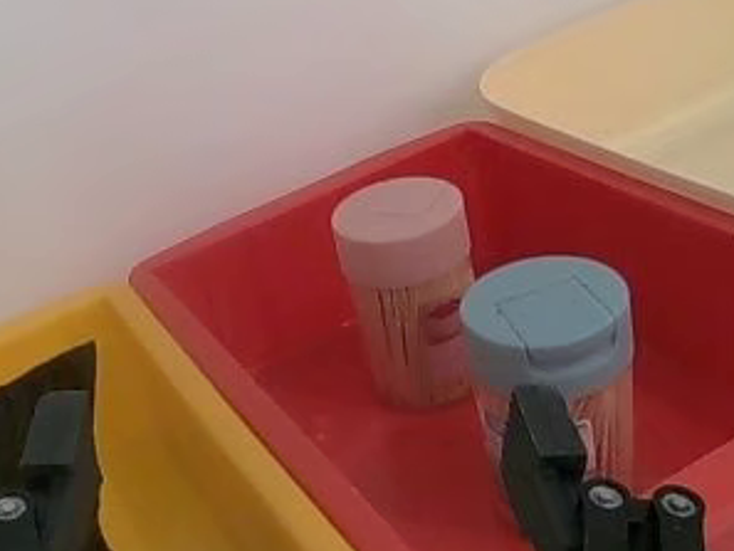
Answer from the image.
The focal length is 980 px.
Is the surface at [532, 371] more in the foreground than the surface at [30, 67]? Reply YES or NO. Answer: YES.
Camera distance of the surface at [25, 527] (cm)? Digits only. Answer: 14.0
Tell me the distance from the viewpoint to the surface at [616, 287]. (in cm) Digits only. Answer: 29.6
Out of the surface at [683, 549] and the surface at [11, 92], which is closer in? Answer: surface at [683, 549]
Please determine how far apart the surface at [532, 371] and the surface at [25, 527] are. (in cm) Digits only. Answer: 17.6
Distance of the surface at [616, 287] relative to the surface at [317, 371] (cm)? Digits only. Answer: 17.7
How far away does the surface at [317, 371] sit from the point where this was shot (cm)? Digits only. Answer: 43.9
